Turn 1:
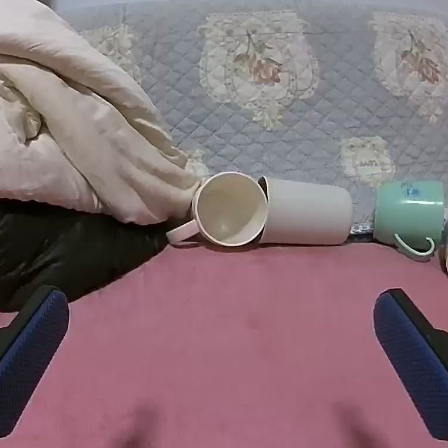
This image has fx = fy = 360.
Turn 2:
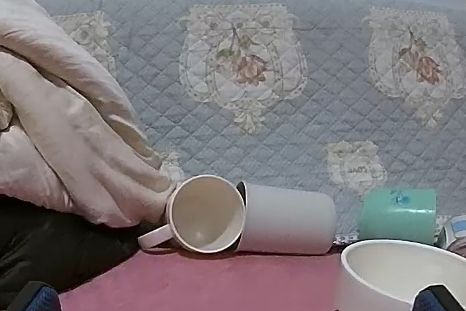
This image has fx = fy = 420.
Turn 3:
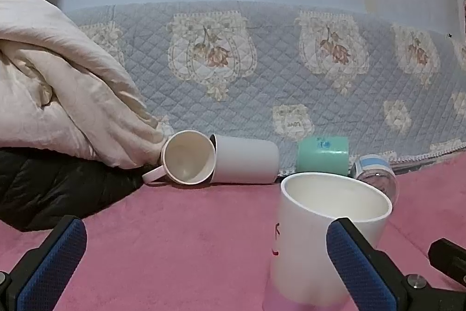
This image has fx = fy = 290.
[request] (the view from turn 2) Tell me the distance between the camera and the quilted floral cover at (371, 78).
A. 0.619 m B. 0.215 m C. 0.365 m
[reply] A
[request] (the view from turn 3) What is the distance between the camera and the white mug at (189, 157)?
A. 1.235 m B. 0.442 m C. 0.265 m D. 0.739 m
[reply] B
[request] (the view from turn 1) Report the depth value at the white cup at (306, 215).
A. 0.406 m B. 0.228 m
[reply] A
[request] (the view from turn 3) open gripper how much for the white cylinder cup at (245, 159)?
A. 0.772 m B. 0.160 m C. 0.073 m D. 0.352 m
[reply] C
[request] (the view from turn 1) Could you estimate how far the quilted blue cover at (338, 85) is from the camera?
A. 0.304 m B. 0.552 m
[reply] B
